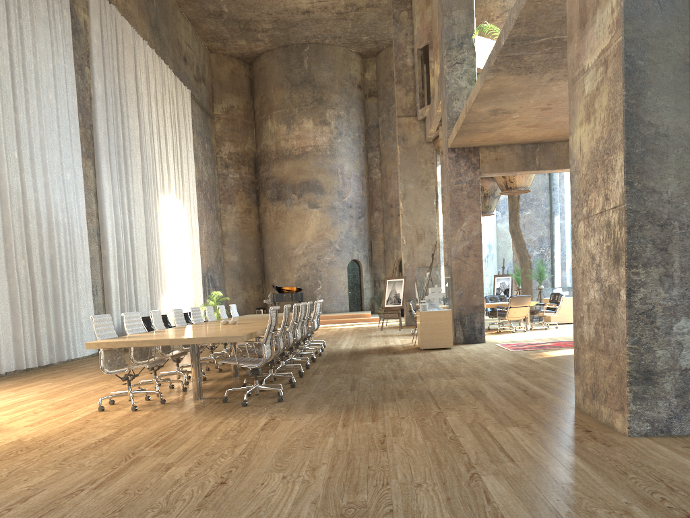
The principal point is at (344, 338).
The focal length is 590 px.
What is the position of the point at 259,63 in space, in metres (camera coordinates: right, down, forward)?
(-3.71, -11.89, 25.60)

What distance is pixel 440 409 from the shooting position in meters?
5.50

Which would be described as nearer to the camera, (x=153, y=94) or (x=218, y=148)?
(x=153, y=94)

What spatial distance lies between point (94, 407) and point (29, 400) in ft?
4.32

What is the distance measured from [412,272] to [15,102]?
38.0 ft

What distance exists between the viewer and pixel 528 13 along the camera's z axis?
19.7ft

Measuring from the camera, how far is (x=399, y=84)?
18.4m

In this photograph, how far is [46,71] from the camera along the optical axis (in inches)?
458

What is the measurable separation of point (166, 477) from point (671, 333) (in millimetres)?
3562

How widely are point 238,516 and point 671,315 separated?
3213 millimetres

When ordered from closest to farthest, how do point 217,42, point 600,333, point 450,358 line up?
point 600,333
point 450,358
point 217,42

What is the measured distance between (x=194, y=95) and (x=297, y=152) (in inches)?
185

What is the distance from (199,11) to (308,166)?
6.88 m

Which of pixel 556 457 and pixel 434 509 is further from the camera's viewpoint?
pixel 556 457

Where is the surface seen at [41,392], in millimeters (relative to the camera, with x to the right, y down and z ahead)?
(-4110, 718, 8018)

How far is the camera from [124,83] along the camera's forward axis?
1553cm

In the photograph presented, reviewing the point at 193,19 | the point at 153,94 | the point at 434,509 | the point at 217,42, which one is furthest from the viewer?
the point at 217,42

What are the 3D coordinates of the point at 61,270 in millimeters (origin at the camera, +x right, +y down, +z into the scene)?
(-5688, -1371, 11888)

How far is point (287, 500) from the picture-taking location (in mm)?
3244

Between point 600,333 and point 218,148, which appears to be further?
point 218,148

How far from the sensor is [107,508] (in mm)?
3271

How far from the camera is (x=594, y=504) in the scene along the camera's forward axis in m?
2.96

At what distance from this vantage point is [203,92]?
2375cm
